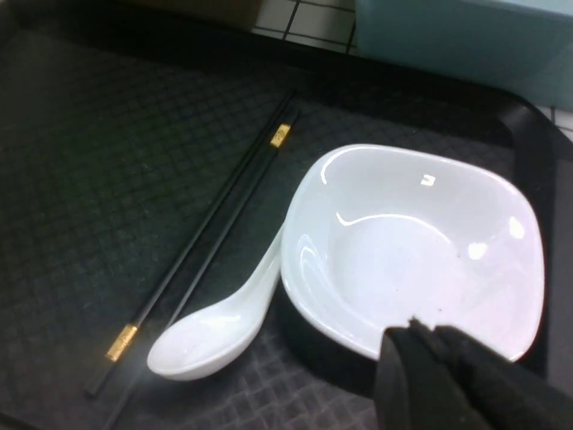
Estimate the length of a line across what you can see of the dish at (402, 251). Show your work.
Physical size ≈ 13.3 cm
Edge pixels: (280, 252), (542, 252)
Size in pixels = 542 − 280 = 262 px
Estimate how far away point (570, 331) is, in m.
0.265
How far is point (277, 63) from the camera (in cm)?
39.8
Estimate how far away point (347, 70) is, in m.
0.386
